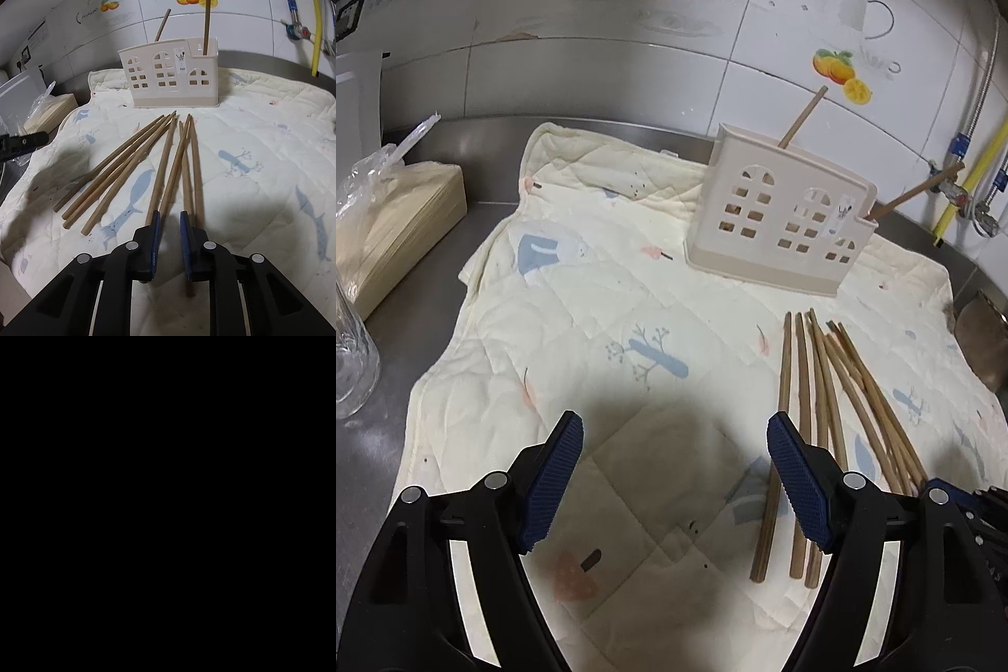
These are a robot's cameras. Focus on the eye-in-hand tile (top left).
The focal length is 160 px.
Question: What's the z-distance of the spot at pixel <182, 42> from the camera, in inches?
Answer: 8.2 inches.

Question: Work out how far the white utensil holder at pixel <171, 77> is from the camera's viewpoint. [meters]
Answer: 0.268 meters.

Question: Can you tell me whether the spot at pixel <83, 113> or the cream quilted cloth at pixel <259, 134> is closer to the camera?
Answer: The cream quilted cloth at pixel <259, 134>.

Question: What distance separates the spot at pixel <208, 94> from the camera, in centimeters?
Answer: 27.8 centimeters.

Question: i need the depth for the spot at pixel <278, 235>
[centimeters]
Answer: 10.8 centimeters.

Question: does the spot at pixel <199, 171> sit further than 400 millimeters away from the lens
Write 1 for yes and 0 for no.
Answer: 0

